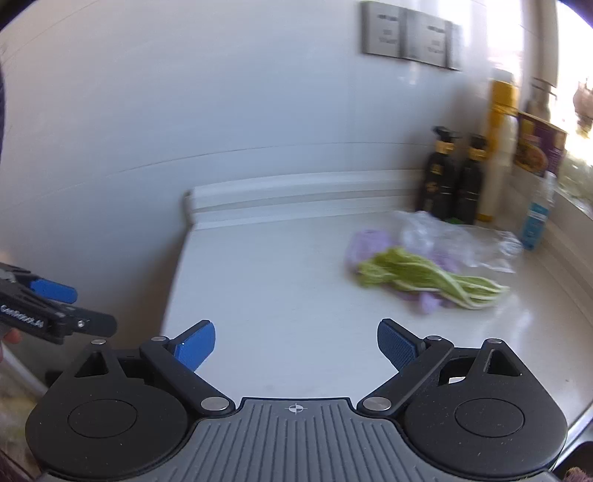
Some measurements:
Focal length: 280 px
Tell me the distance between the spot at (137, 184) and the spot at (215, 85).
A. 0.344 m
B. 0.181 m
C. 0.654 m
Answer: B
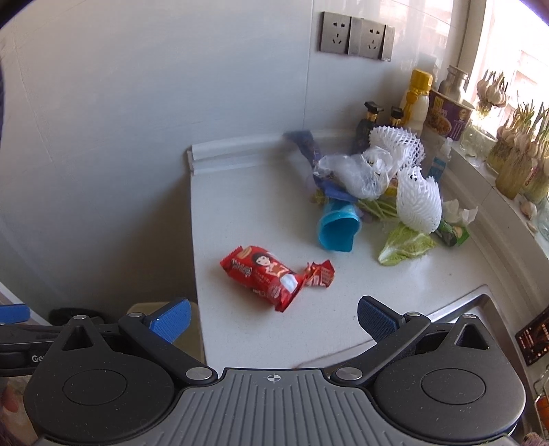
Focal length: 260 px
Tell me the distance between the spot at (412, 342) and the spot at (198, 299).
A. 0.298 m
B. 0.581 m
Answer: A
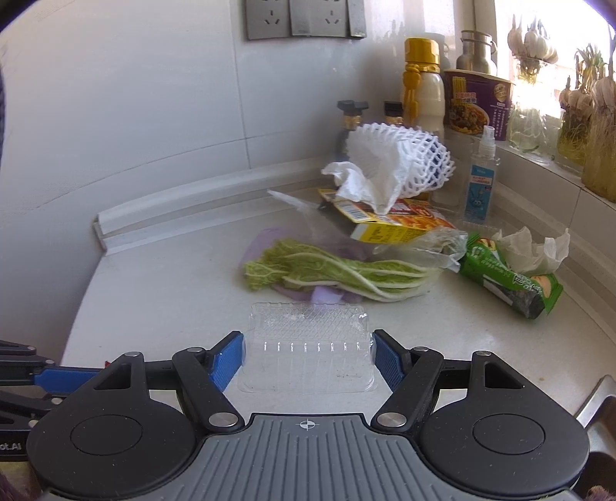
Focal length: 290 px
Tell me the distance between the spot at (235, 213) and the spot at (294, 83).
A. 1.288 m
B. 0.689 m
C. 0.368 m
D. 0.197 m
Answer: D
